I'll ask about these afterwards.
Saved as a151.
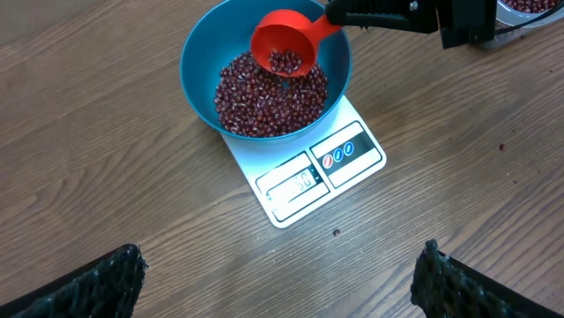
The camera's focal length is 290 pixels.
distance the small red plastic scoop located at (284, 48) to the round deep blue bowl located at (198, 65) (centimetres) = 10
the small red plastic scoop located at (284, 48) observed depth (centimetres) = 28
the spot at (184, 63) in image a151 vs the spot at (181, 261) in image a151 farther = spot at (181, 261) in image a151
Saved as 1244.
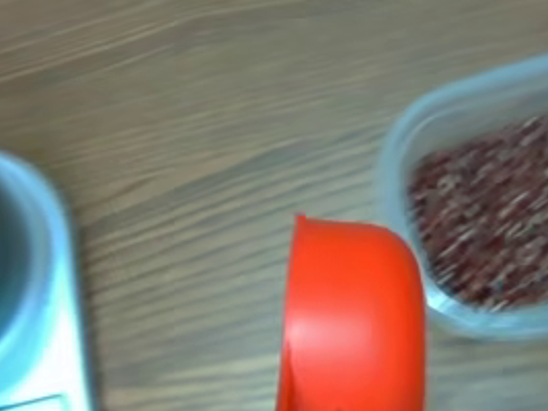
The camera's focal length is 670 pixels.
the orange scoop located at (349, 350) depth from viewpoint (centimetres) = 12
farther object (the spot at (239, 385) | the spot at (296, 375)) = spot at (239, 385)
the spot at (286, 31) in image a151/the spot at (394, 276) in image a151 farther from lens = spot at (394, 276) in image a151
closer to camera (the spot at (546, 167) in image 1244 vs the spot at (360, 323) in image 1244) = spot at (360, 323) in image 1244
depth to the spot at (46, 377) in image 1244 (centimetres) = 36
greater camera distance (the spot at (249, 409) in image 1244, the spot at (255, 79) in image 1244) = spot at (255, 79) in image 1244
